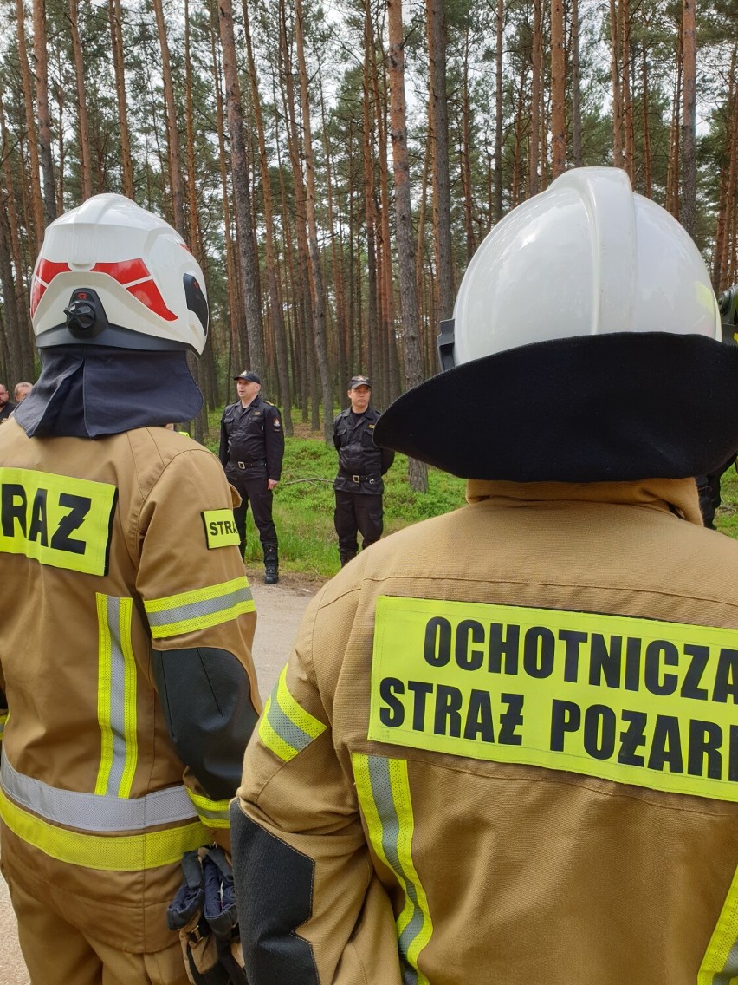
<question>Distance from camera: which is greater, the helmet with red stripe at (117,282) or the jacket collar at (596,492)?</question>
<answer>helmet with red stripe</answer>
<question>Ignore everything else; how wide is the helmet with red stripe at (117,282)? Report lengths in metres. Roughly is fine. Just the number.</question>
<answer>0.25</answer>
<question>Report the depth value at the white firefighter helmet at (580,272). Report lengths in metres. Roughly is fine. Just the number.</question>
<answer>0.88</answer>
